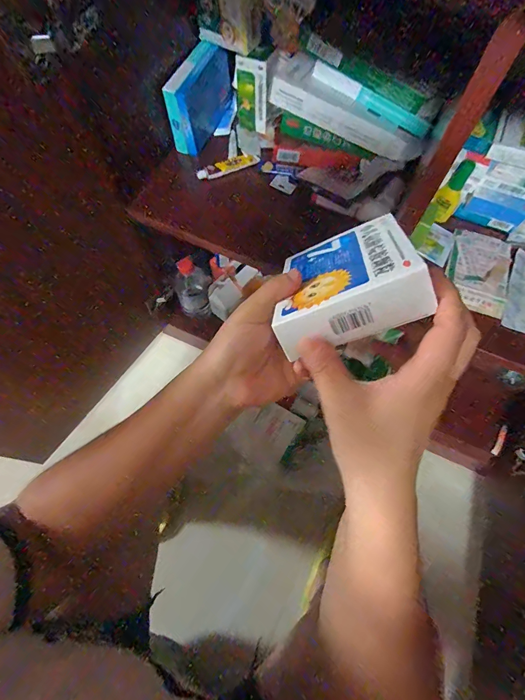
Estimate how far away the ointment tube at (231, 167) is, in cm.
57.9
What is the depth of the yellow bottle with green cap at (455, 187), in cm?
51.2
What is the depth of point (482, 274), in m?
0.506
